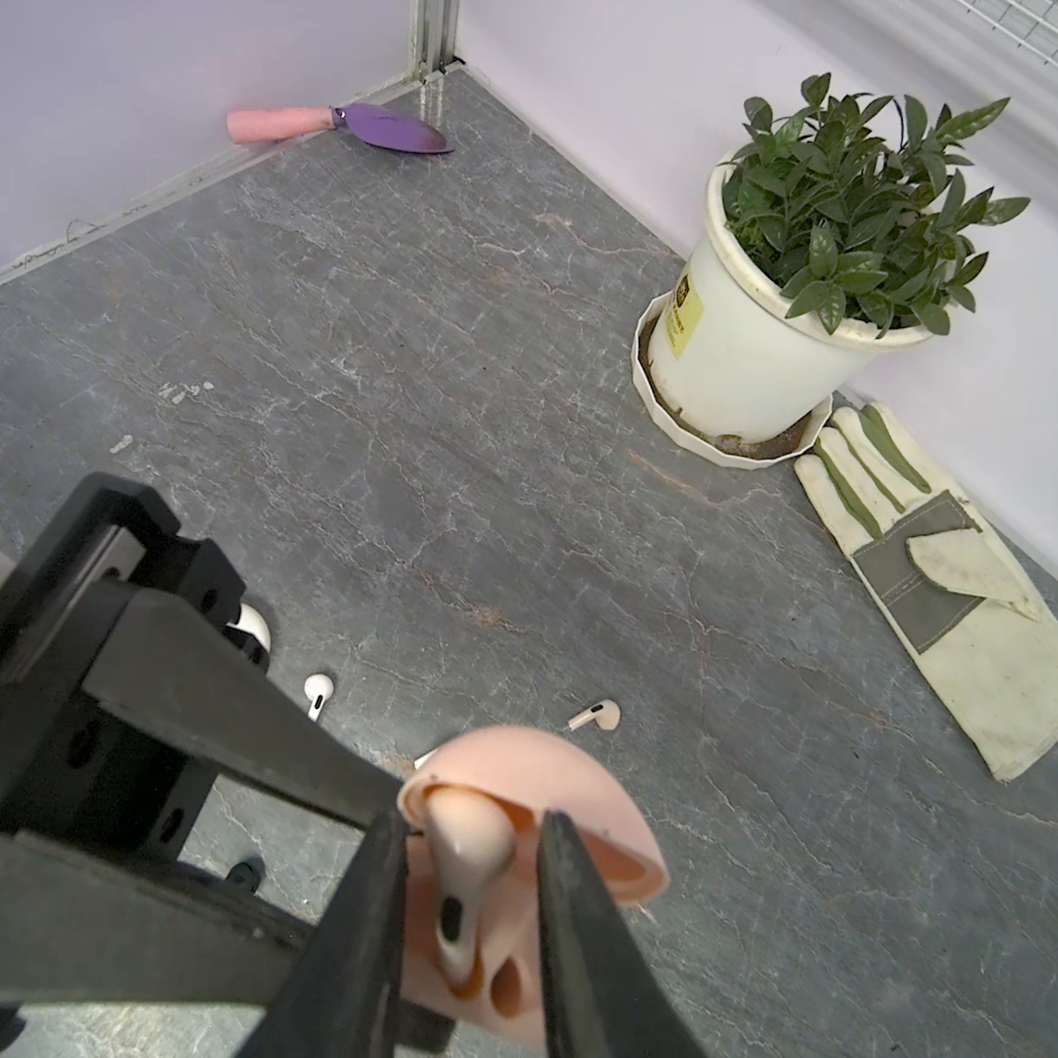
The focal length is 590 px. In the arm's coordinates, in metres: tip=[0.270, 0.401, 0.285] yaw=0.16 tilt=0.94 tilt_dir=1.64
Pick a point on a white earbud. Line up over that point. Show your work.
White earbud: pixel (469, 828)
Going straight down, the gripper lands at: (405, 832)
Gap right in the image: about 0.001 m
Gap up in the image: about 0.003 m
Image right, in the arm's axes = (cos(yaw), sin(yaw)) = (cos(0.16), sin(0.16)) = (0.987, 0.159)
Image up, in the arm's axes = (-sin(yaw), cos(yaw)) = (-0.159, 0.987)
Move = gap right * image right + gap up * image up = 0.001 * (0.987, 0.159) + 0.003 * (-0.159, 0.987) = (0.001, 0.003) m
Goal = tip + move = (0.270, 0.401) + (0.001, 0.003) = (0.271, 0.404) m
Length of the move = sqrt(0.001^2 + 0.003^2) = 0.003 m
Lined up before the move (within 0.02 m)? 0.003 < 0.02, so yes
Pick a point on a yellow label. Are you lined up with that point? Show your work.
Yellow label: pixel (686, 302)
Going straight down, the gripper lands at: (405, 832)
Gap right in the image: about 0.183 m
Gap up in the image: about 0.312 m
Image right, in the arm's axes = (cos(yaw), sin(yaw)) = (cos(0.16), sin(0.16)) = (0.987, 0.159)
Image up, in the arm's axes = (-sin(yaw), cos(yaw)) = (-0.159, 0.987)
Move = gap right * image right + gap up * image up = 0.183 * (0.987, 0.159) + 0.312 * (-0.159, 0.987) = (0.131, 0.337) m
Goal = tip + move = (0.270, 0.401) + (0.131, 0.337) = (0.401, 0.738) m
Length of the move = sqrt(0.131^2 + 0.337^2) = 0.362 m
Lined up (within 0.02 m)? 0.362 >= 0.02, so no
